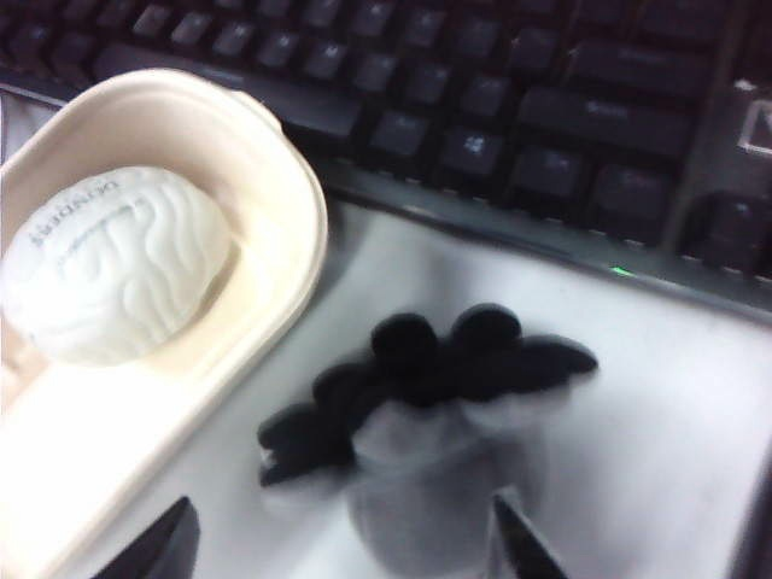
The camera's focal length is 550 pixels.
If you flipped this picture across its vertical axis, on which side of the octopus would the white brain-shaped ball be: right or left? Right
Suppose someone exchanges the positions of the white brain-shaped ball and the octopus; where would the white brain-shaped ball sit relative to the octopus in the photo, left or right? Right
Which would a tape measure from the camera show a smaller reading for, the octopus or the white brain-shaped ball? The octopus
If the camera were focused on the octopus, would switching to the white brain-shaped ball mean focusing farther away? Yes
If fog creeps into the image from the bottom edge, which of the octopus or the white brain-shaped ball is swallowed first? The octopus
